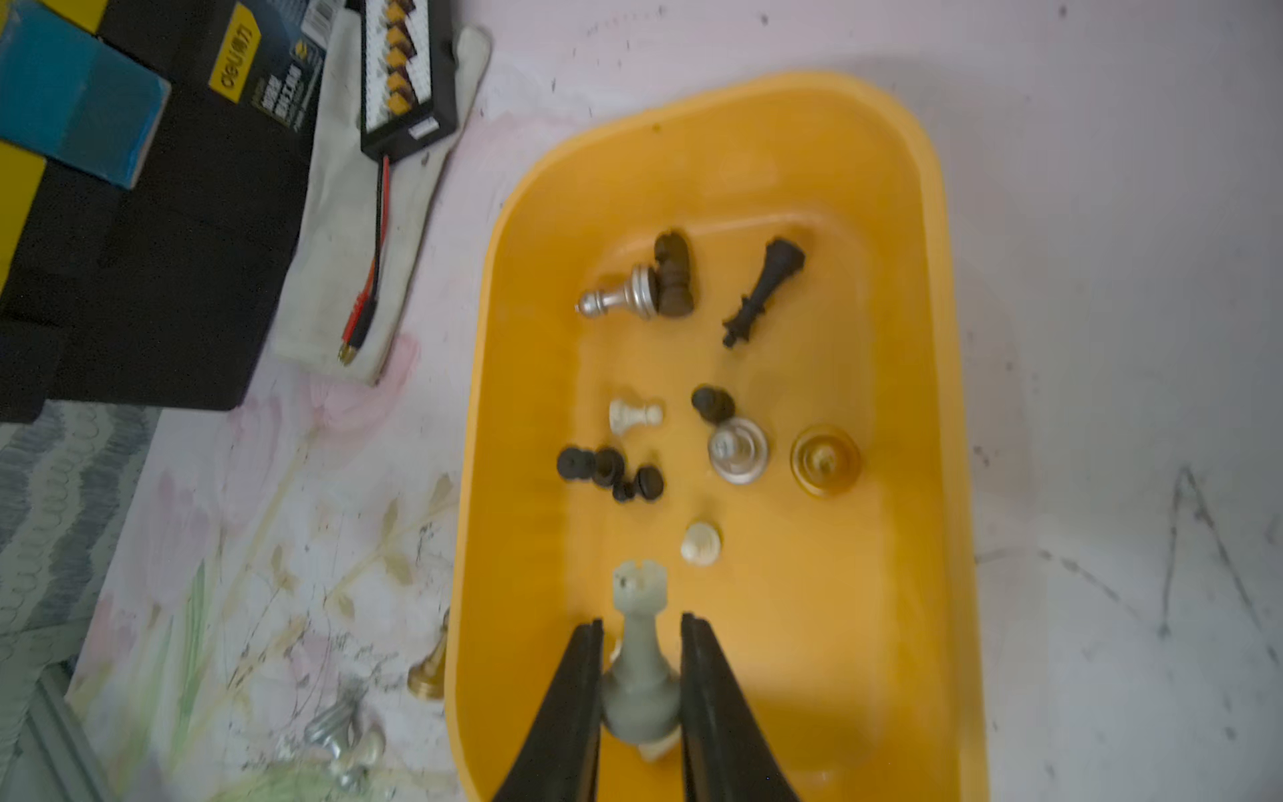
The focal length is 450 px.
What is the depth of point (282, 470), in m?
0.33
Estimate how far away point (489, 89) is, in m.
0.30
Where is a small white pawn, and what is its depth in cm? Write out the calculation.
Position in the image: (625, 416)
Opposite edges: (608, 416), (660, 424)
Apparent size = sqrt((660 - 608)^2 + (424 - 416)^2) = 53 px
Real size ≈ 2.4 cm
Distance = focal length * real size / apparent size = 450 * 2.4 / 53 = 20.4 cm
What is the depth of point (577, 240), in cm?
21.8
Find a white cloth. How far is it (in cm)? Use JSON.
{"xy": [336, 232], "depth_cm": 31.6}
